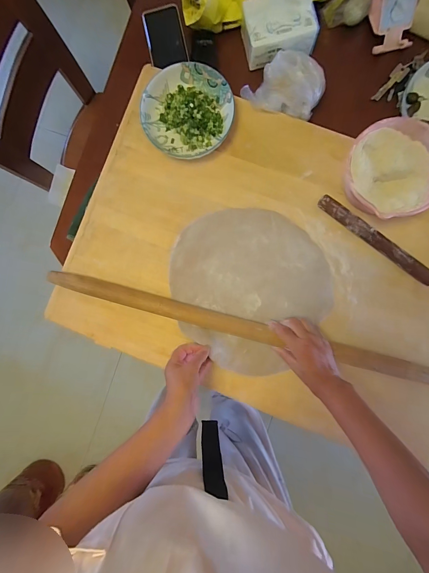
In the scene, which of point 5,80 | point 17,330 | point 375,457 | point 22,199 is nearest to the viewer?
point 375,457

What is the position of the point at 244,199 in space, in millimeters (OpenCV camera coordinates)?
(58, -170, 527)

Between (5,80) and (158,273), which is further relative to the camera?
(5,80)

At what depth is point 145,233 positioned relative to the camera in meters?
0.531

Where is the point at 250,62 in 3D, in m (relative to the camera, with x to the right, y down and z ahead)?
(0.075, -0.461, 0.550)

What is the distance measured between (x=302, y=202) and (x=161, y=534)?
20.63 inches

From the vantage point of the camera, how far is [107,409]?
1.243 meters

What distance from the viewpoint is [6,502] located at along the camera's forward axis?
42.07 inches

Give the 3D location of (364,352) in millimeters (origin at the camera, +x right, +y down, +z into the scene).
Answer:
(285, 125, 507)

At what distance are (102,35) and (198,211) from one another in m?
1.477

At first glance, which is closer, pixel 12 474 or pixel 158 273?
pixel 158 273

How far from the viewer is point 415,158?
0.443 metres

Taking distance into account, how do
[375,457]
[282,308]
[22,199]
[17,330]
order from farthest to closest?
[17,330] > [22,199] > [282,308] > [375,457]

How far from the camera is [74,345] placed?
157.2 cm

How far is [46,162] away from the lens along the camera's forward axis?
0.848 m

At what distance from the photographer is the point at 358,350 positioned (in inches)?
20.04

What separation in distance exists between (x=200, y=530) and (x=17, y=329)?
157.5cm

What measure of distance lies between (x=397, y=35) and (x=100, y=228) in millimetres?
701

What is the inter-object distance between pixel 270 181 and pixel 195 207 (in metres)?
0.156

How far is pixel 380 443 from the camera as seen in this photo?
1.189 feet

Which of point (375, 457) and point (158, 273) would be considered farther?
point (158, 273)

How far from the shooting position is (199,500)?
0.283 meters

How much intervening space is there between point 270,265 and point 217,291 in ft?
0.368
